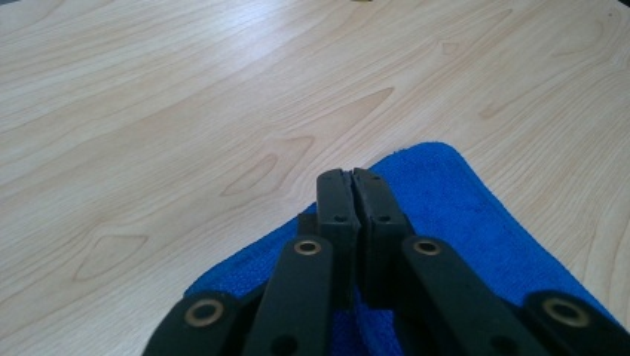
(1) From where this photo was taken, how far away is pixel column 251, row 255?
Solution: About 13.4 cm
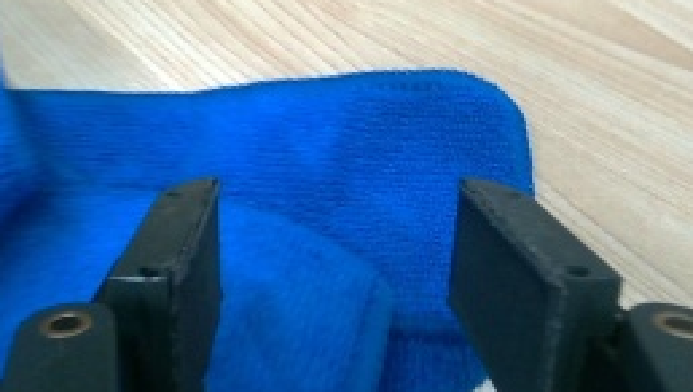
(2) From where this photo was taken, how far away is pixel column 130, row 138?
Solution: About 16.1 cm
